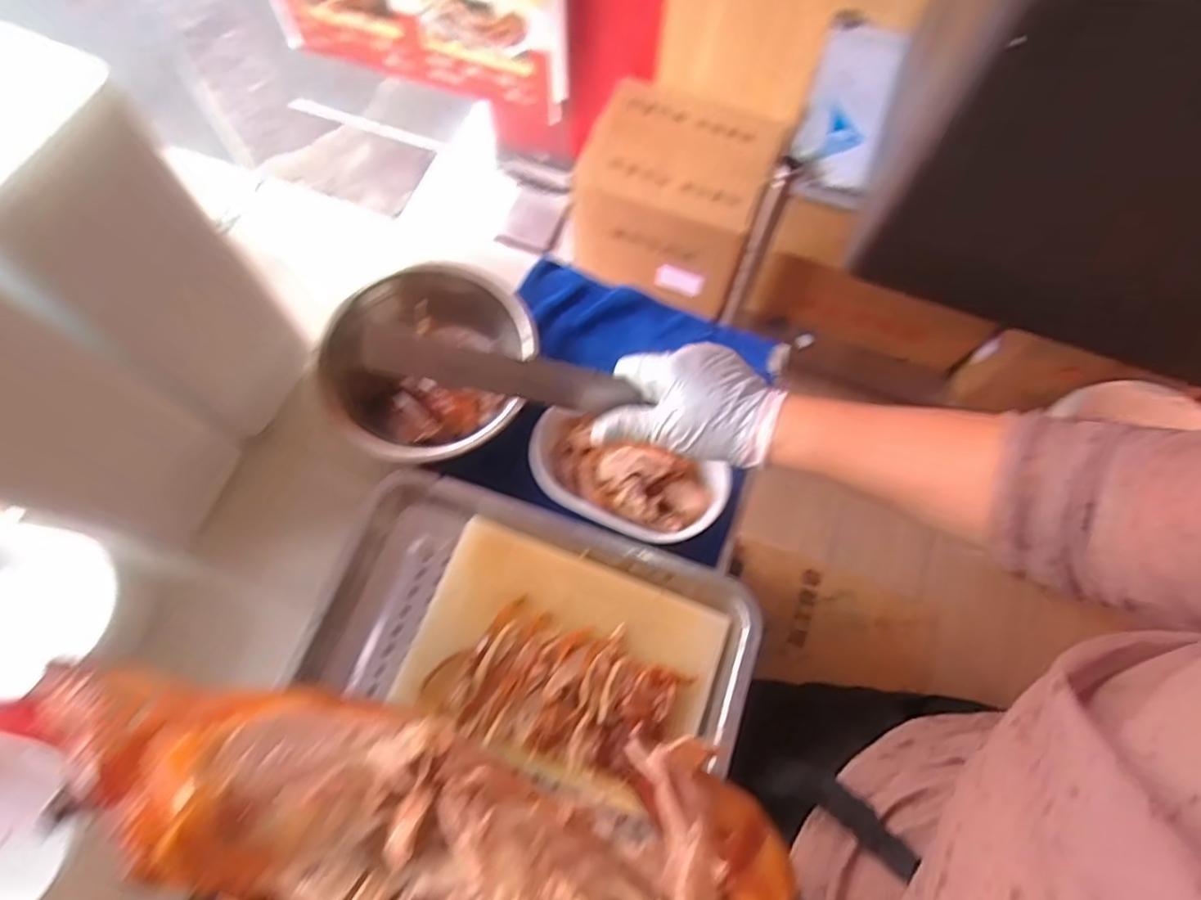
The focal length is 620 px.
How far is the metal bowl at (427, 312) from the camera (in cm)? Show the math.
Edges: (316, 352), (538, 352)
Real span ≈ 20.4 cm
Span in the image = 538 - 316 = 222 px
Depth = focal length · real span / span in the image = 620 · 20.4 / 222 = 57.0 cm
